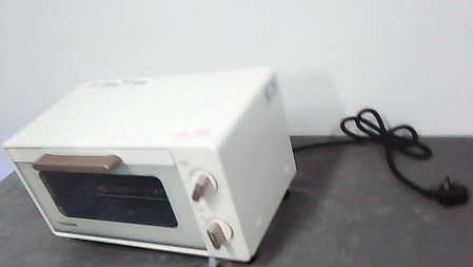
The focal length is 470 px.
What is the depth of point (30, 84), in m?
1.110
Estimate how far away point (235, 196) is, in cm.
57.2
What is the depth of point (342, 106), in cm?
81.6
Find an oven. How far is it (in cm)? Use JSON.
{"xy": [165, 159], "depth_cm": 56.5}
